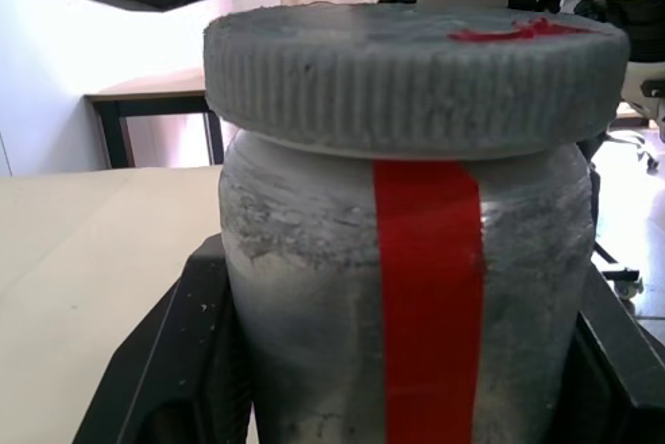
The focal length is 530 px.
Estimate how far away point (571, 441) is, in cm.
6.5
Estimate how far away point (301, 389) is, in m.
0.064
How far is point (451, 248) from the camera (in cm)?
5.5
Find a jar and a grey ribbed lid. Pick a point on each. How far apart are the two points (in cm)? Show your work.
Jar: pixel (406, 185), depth ≈ 5.5 cm
Grey ribbed lid: pixel (529, 105), depth ≈ 5.4 cm
Difference in the image plane ≈ 1.5 cm
Depth difference = 5.5 − 5.4 = 0.1 cm
Total distance = √(difference in the image plane² + depth difference²) = √(1.5² + 0.1²) = 1.5 cm
